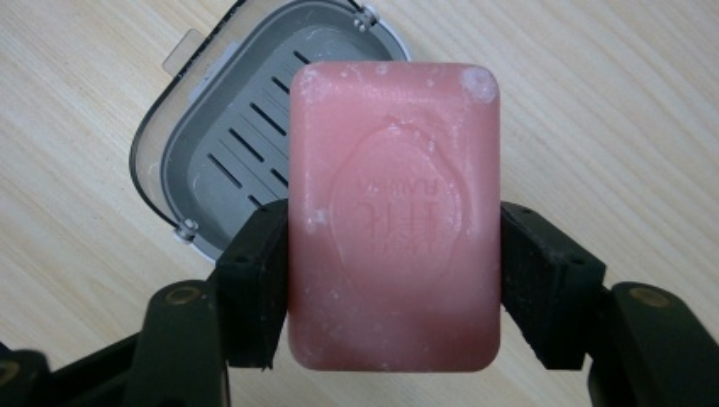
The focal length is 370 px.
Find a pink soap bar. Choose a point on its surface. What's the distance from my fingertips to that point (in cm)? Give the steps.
Where the fingertips would meet: pixel (388, 224), depth ≈ 11.2 cm
Pink soap bar: pixel (395, 121), depth ≈ 8.5 cm
Forward = object depth - fingertip depth = 8.5 - 11.2 = -2.7 cm
Right of the fingertips ≈ 0.0 cm
Down from the fingertips ≈ -2.5 cm
Straight-line distance = √(forward² + right² + down²) = √((-2.7)² + 0.0² + (-2.5)²) = 3.7 cm
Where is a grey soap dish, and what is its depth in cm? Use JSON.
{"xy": [207, 153], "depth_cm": 18.3}
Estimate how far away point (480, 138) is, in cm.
8.6
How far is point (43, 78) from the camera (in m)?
0.206
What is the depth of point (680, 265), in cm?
21.0
